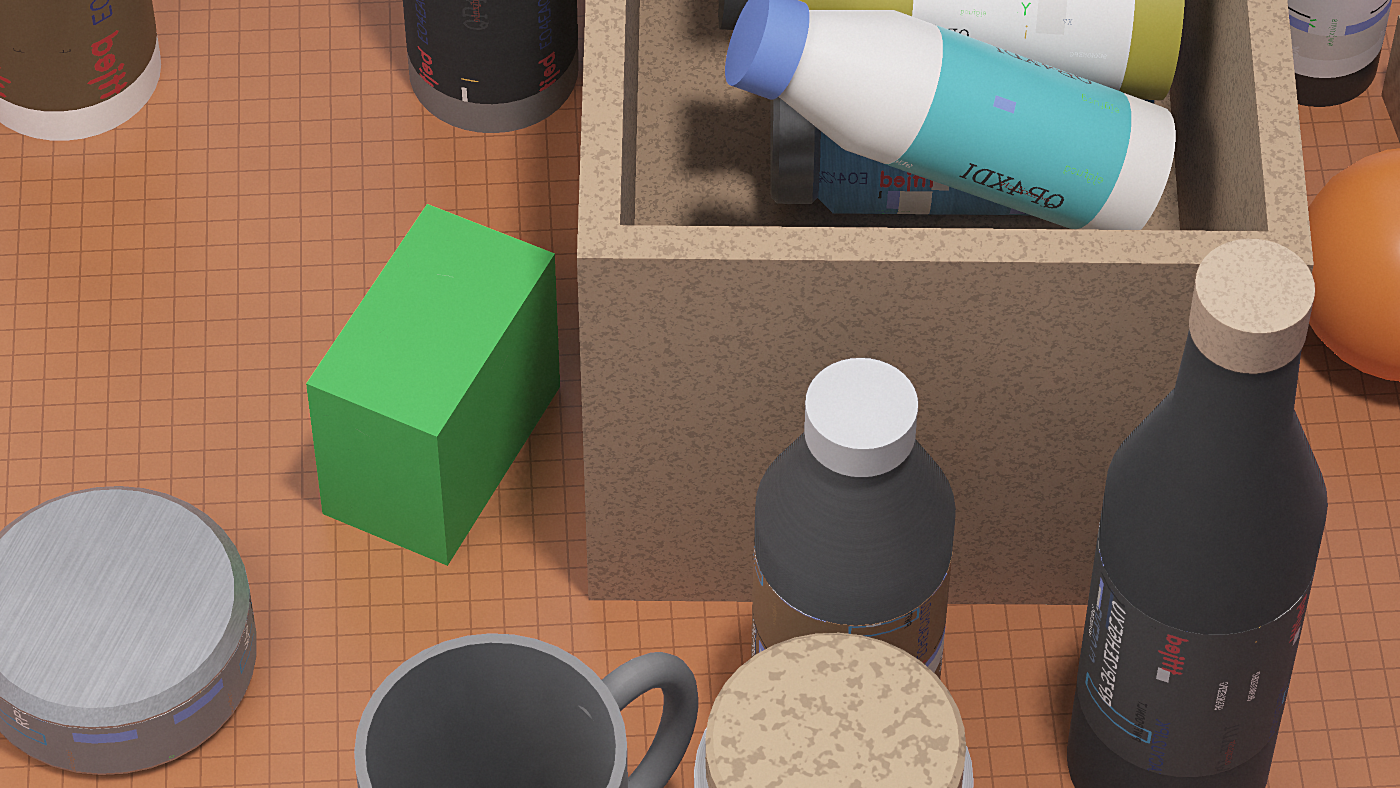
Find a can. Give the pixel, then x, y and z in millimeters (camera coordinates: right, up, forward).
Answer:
(120,630), at (-170, -69, 1208)

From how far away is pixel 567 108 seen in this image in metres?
1.371

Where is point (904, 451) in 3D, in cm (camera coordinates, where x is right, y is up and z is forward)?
(5.5, -1.5, 110.0)

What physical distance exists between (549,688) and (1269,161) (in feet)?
0.808

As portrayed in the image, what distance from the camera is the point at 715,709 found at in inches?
43.31

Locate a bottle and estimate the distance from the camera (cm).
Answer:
(1206,547), 108.8 cm

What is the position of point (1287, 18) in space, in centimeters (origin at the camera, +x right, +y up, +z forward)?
(16.7, 10.7, 117.1)

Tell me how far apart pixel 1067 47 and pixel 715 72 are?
0.176m

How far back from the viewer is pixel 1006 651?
4.089ft

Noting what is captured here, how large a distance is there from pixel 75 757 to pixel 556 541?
0.537 feet

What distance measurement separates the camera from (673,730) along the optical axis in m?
1.171

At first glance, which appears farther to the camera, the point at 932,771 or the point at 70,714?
the point at 70,714

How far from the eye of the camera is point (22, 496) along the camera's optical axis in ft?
4.194

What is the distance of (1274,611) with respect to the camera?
1.113 meters

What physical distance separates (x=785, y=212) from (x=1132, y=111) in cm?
15.7

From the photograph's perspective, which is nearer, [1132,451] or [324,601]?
[1132,451]

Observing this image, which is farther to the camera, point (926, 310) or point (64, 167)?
point (64, 167)

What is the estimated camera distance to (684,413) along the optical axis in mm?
1177

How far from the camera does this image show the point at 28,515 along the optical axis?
1.232 m
